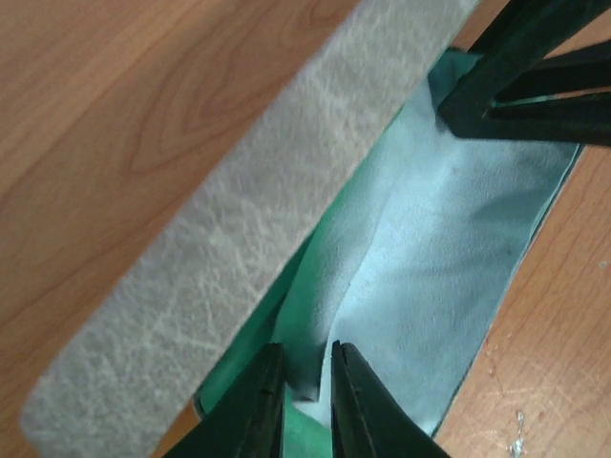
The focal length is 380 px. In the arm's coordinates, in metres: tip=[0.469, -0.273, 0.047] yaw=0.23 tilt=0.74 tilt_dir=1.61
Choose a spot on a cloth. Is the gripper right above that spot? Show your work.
Cloth: at (414, 253)
Going straight down, the gripper lands at: (303, 365)
Gap right in the image ≈ 0.042 m
Gap up in the image ≈ 0.036 m
Image right, in the arm's axes = (cos(yaw), sin(yaw)) = (cos(0.23), sin(0.23)) = (0.974, 0.228)
Image up, in the arm's axes = (-sin(yaw), cos(yaw)) = (-0.228, 0.974)
Move = gap right · image right + gap up · image up = 0.042 · (0.974, 0.228) + 0.036 · (-0.228, 0.974) = (0.033, 0.045) m
Goal = tip + move = (0.469, -0.273) + (0.033, 0.045) = (0.502, -0.228) m
Distance to move = √(0.033² + 0.045²) = 0.056 m
Lined up (within 0.02 m)? 0.056 ≥ 0.02, so no
